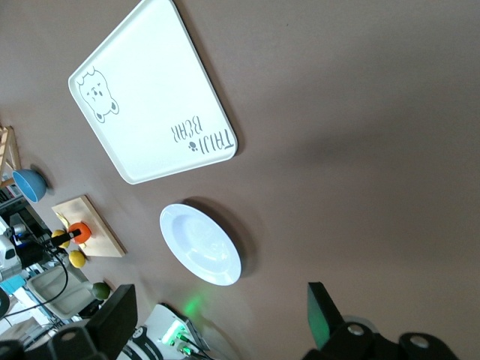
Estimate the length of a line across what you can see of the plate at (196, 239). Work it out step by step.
Physical span ~ 21.7 cm
Edge pixels: (164, 208), (236, 280)
Span in pixels = sqrt((236 - 164)**2 + (280 - 208)**2) = 102 px
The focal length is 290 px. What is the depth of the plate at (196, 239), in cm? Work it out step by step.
Depth = focal length * physical span / span in pixels = 290 * 21.7 / 102 = 61.7 cm
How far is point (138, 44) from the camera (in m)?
0.474
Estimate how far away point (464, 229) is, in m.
0.343
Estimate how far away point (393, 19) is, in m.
0.282
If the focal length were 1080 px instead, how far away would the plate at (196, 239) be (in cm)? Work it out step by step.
Depth = focal length * physical span / span in pixels = 1080 * 21.7 / 102 = 229.8 cm
